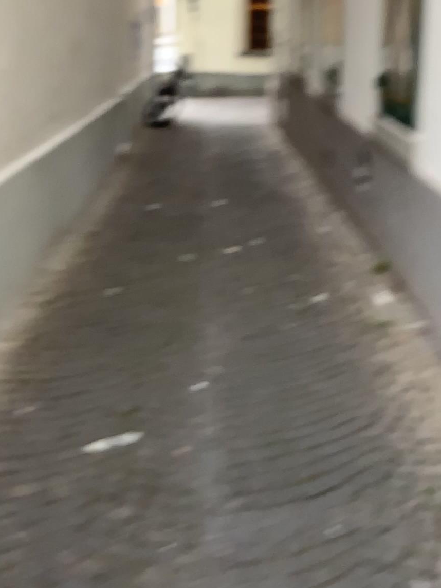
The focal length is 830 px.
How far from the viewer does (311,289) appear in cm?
477

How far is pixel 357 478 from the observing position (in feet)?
9.27

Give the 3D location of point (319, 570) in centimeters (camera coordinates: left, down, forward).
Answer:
(-28, 77, 238)

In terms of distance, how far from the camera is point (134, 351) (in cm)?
391

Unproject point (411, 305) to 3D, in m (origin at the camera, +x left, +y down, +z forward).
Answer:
(-1.03, 0.06, 4.46)

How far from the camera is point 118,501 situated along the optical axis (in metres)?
2.71

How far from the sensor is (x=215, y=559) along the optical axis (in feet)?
8.02

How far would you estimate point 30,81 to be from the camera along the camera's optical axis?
15.3 ft

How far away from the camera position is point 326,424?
3205 millimetres

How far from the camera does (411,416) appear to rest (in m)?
3.23

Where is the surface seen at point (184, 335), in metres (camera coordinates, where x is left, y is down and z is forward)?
(0.18, 0.20, 4.12)

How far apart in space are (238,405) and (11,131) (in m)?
1.97

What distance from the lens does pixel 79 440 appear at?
10.1 feet
